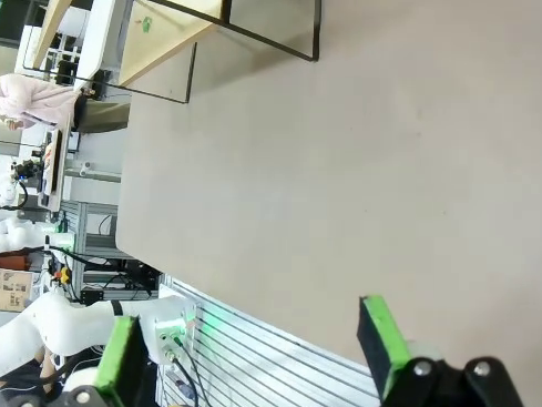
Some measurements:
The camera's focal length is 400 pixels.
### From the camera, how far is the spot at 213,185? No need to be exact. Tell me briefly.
Around 73 centimeters.

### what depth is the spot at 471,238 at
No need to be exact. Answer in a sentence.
The depth is 35 centimeters.

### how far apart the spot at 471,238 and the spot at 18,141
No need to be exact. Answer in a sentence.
The distance is about 606 centimeters.

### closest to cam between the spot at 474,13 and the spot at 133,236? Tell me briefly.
The spot at 474,13, it seems.

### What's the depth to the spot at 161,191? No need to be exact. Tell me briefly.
91 centimeters.

